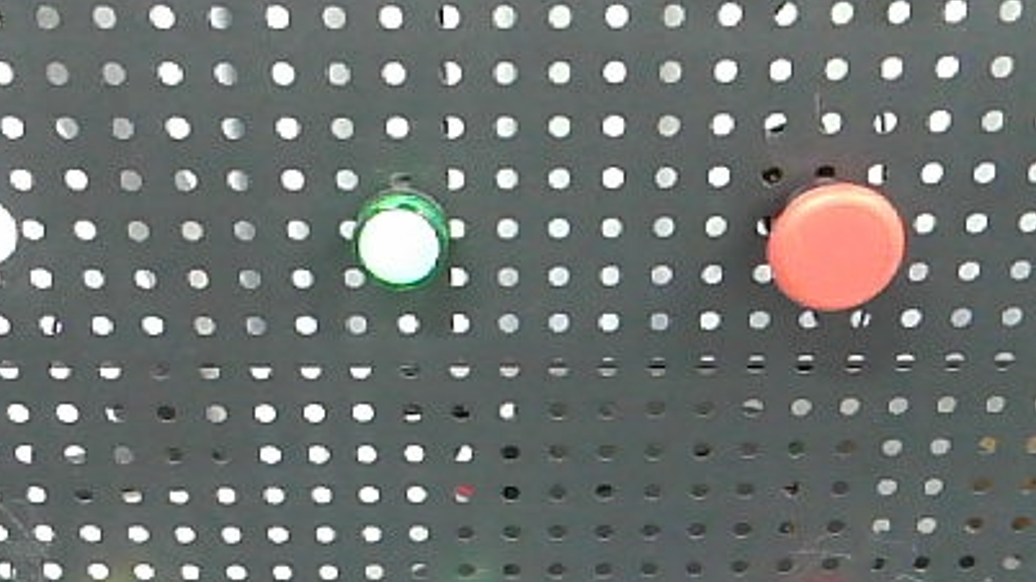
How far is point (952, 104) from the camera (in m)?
0.370
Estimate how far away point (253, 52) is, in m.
0.359
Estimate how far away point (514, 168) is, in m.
0.375
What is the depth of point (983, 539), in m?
0.440
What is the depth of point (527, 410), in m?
0.411
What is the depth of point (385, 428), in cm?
41.4
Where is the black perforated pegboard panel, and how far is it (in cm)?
(400, 361), 40.3 cm
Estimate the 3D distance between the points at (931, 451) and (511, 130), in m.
0.177
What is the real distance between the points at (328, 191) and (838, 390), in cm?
17.3
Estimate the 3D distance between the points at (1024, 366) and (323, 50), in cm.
24.1
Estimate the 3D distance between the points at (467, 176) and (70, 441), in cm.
16.0
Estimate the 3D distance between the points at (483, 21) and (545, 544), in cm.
17.6
